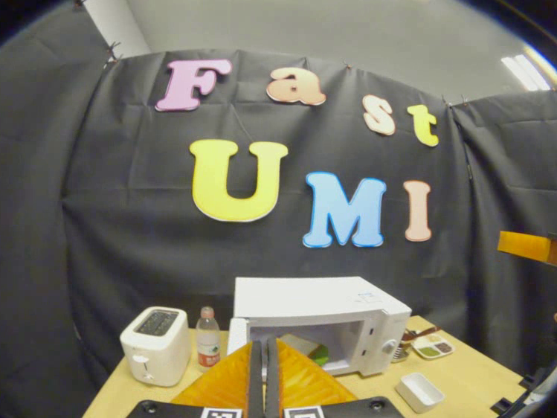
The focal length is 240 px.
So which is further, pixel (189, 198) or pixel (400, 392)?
pixel (189, 198)
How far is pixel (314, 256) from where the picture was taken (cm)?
87.1
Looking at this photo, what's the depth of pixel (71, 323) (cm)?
52.9
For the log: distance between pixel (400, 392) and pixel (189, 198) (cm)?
95.4
